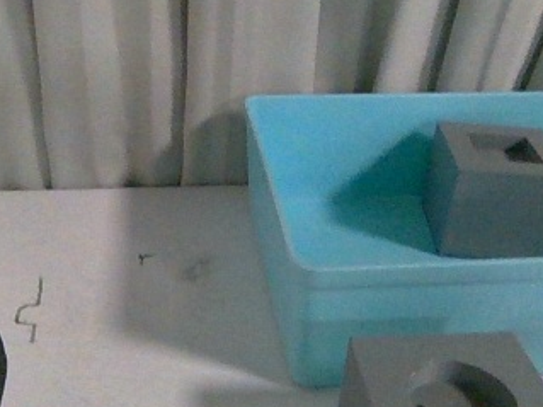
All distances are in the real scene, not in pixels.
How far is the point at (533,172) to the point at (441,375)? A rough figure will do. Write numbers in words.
twenty-two centimetres
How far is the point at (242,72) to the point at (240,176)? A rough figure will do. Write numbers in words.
eleven centimetres
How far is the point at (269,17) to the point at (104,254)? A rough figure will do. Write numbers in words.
twenty-three centimetres
